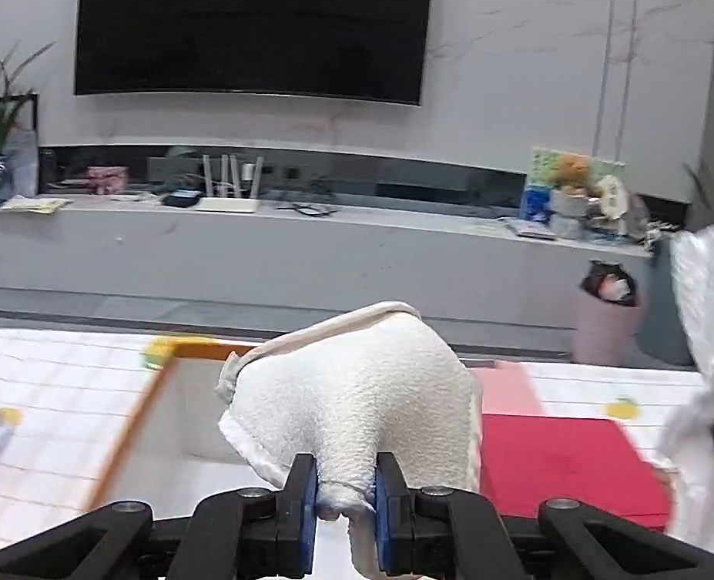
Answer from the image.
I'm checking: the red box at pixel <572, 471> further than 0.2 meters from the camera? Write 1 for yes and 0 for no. 1
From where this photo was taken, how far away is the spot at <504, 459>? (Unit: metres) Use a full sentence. Relative to the camera, the spot at <504, 459> sits at a depth of 0.32 meters.
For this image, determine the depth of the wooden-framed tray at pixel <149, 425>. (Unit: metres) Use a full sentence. The estimated depth of the wooden-framed tray at pixel <149, 425> from the camera is 0.36 meters.
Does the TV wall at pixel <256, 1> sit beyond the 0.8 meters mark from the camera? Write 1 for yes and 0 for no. 1
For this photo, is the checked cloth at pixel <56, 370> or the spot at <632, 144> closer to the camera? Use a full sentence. Comparing how far the checked cloth at pixel <56, 370> and the spot at <632, 144> are from the camera, the nearer is the checked cloth at pixel <56, 370>.
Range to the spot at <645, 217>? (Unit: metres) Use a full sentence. In camera coordinates, the spot at <645, 217> has a depth of 1.96 meters.
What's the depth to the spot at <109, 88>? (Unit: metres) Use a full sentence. The camera sees the spot at <109, 88> at a depth of 1.72 meters.
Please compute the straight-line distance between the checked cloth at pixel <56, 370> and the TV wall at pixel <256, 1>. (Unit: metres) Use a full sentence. From the checked cloth at pixel <56, 370> to the TV wall at pixel <256, 1> it is 1.47 meters.
